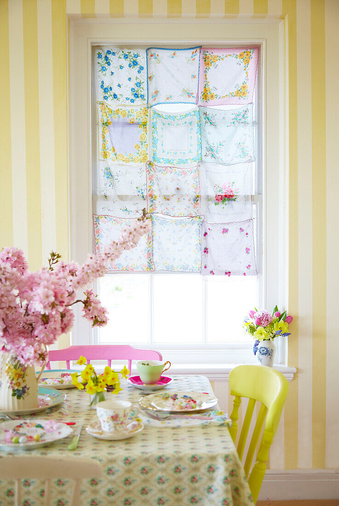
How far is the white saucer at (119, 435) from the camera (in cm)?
116.3
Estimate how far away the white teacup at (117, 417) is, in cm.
117.6
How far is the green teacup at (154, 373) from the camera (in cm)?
162.3
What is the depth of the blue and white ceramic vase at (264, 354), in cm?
229.9
